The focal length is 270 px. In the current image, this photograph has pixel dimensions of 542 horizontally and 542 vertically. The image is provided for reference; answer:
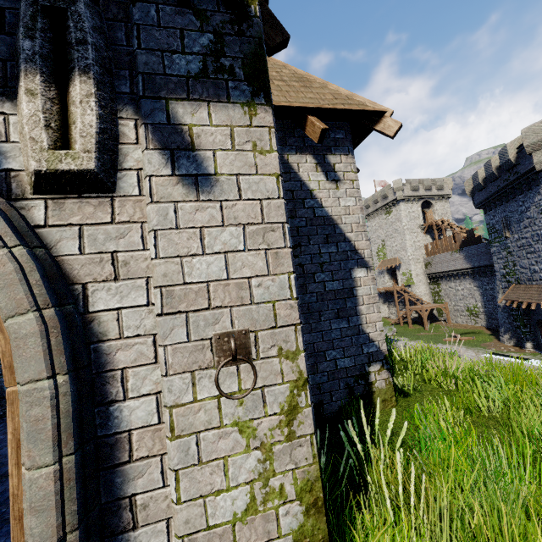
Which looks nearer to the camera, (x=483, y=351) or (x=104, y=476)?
(x=104, y=476)

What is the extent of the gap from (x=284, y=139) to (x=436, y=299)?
150 ft

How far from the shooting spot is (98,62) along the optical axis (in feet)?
5.82

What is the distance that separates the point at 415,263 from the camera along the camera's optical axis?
43500 mm

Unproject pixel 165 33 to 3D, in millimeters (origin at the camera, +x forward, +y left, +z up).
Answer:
(1949, 758, 1709)

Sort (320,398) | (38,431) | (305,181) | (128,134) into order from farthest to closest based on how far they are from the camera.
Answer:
1. (305,181)
2. (320,398)
3. (128,134)
4. (38,431)

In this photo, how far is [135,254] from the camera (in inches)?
69.8

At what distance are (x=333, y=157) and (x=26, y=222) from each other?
535 cm

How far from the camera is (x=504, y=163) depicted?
72.0ft

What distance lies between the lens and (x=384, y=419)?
16.2ft

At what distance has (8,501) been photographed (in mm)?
3979

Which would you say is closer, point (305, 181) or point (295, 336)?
point (295, 336)

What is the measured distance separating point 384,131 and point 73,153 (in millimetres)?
5598

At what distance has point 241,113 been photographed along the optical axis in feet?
6.61

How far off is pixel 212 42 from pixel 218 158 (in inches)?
36.0

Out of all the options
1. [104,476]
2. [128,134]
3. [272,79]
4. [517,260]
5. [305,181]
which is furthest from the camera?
[517,260]

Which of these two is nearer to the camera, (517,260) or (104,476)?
(104,476)

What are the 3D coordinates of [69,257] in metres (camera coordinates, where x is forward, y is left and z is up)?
(1.68, 1.25, 0.09)

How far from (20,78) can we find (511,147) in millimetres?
29417

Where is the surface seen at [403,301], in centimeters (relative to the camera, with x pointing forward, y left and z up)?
(4566, -2233, -506)

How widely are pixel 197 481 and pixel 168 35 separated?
119 inches

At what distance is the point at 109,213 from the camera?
1.76 metres

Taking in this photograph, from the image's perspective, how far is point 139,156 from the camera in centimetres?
185
